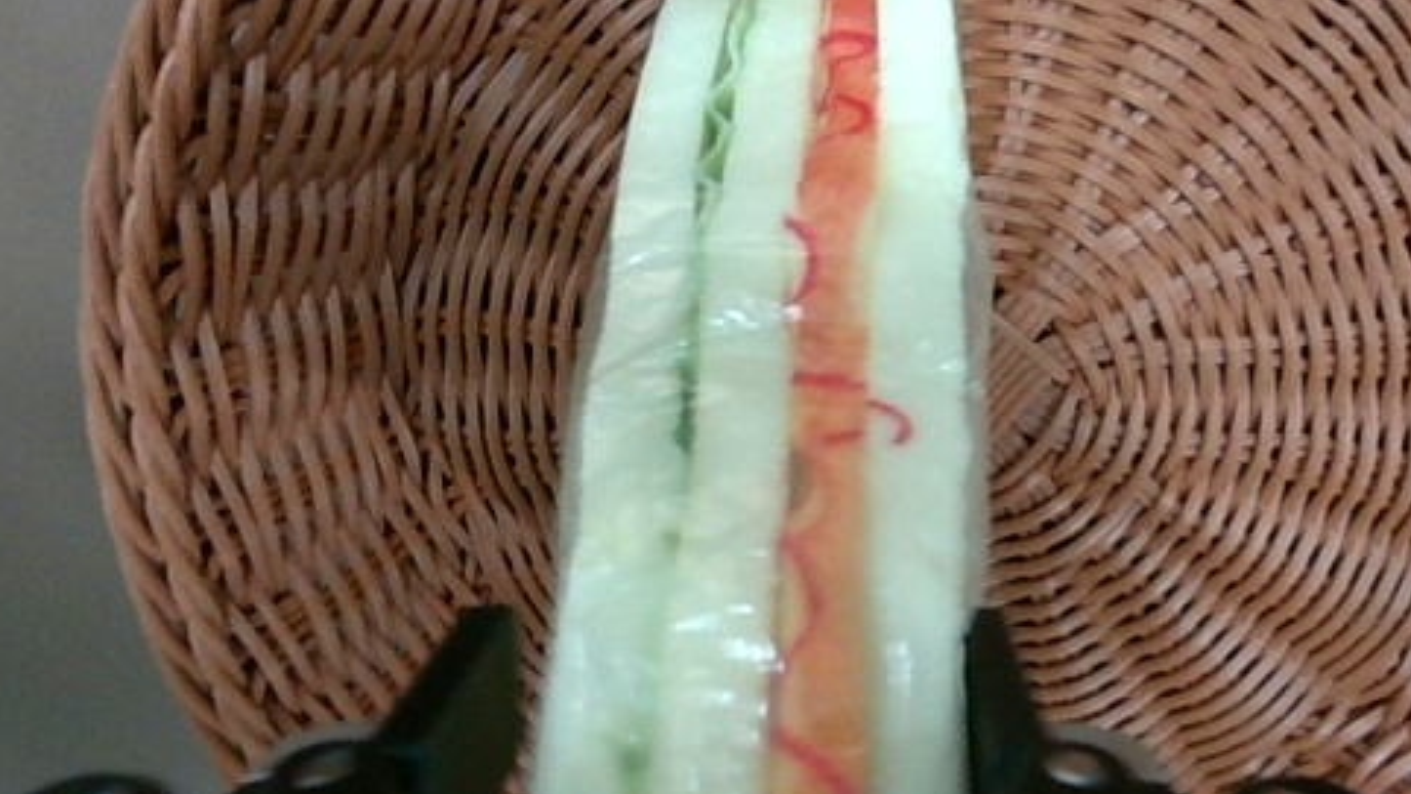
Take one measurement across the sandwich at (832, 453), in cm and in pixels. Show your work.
Actual size ≈ 5.2 cm
Edges: (570, 440), (982, 461)
Size in the image = √((982 - 570)² + (461 - 440)²) = 413 px
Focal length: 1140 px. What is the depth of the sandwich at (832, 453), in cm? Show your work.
Distance = focal length · actual size / size in the image = 1140 · 5.2 / 413 = 14.4 cm
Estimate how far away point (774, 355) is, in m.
0.144
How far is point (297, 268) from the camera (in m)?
0.205
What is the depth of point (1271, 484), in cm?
21.7
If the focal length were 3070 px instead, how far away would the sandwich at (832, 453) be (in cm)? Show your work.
Distance = focal length · actual size / size in the image = 3070 · 5.2 / 413 = 38.7 cm
